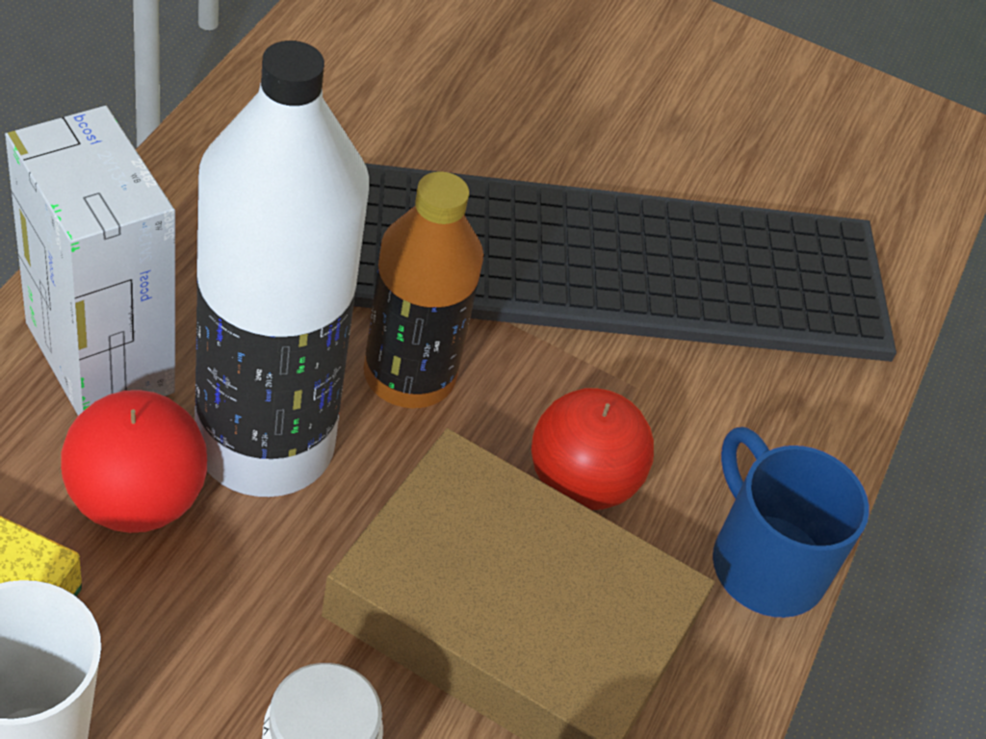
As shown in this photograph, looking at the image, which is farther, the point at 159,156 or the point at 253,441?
the point at 159,156

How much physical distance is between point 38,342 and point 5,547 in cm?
17.8

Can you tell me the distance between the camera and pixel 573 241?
3.738 feet

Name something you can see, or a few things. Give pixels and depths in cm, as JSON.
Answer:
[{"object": "mug", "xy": [795, 509], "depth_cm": 101.8}, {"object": "keyboard", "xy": [657, 266], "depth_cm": 113.7}]

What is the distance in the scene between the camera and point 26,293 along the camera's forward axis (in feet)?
3.306

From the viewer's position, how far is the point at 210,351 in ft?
2.951

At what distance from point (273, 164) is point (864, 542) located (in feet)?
4.172

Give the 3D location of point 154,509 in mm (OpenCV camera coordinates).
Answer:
(-193, 80, 913)

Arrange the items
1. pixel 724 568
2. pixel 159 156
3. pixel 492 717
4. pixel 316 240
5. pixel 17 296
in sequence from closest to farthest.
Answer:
pixel 316 240
pixel 492 717
pixel 724 568
pixel 17 296
pixel 159 156

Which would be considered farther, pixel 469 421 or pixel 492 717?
pixel 469 421

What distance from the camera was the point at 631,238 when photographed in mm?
1150

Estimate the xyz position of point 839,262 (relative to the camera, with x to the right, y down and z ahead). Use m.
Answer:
(0.253, -0.078, 1.168)

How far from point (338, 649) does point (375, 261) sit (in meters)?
0.292

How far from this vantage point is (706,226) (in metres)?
1.170

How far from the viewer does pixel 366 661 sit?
3.034 feet

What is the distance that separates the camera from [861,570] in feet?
6.137

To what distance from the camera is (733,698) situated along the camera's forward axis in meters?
0.947

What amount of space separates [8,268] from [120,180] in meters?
1.123
